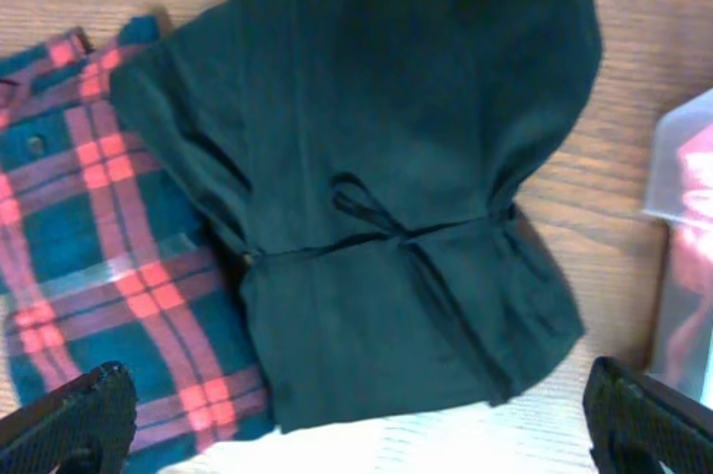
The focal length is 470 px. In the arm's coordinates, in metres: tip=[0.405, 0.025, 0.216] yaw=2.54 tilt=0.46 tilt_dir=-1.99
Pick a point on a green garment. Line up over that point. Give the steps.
Green garment: at (351, 108)
Going straight down, the gripper lands at: (374, 275)
Error right in the picture: about -0.014 m
Error up in the picture: about 0.095 m
Picture right, in the arm's axes = (cos(yaw), sin(yaw)) = (cos(2.54), sin(2.54)) = (-0.824, 0.566)
Picture up, in the arm's axes = (-sin(yaw), cos(yaw)) = (-0.566, -0.824)
Move = error right * picture right + error up * picture up = -0.014 * (-0.824, 0.566) + 0.095 * (-0.566, -0.824) = (-0.042, -0.086) m
Target = tip + move = (0.405, 0.025) + (-0.042, -0.086) = (0.363, -0.061) m
Length of the move = sqrt((-0.042)^2 + (-0.086)^2) = 0.096 m
Lined up already (within 0.02 m)? 0.096 >= 0.02, so no
